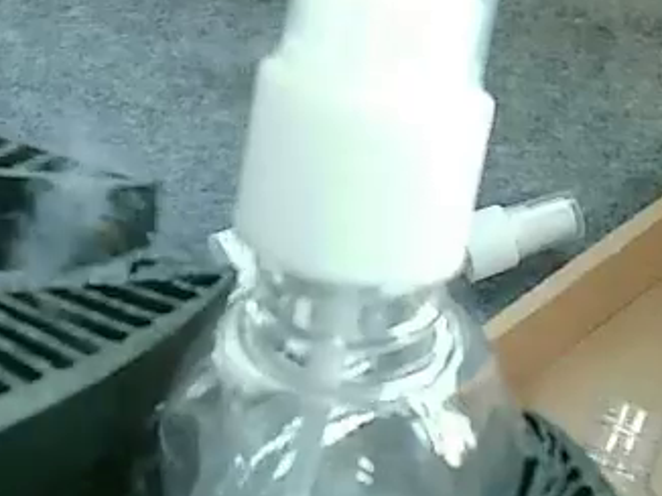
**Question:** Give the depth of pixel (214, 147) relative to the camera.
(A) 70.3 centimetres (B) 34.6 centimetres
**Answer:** B

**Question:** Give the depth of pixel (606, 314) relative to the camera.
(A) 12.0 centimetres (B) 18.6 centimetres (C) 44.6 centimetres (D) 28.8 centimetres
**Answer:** D

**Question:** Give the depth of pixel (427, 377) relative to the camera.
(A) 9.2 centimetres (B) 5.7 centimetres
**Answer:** A

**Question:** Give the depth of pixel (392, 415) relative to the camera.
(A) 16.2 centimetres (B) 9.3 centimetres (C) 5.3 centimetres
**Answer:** B

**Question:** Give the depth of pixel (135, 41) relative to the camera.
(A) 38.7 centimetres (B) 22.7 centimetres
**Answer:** A

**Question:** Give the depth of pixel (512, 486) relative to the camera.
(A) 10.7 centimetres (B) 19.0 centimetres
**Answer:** A

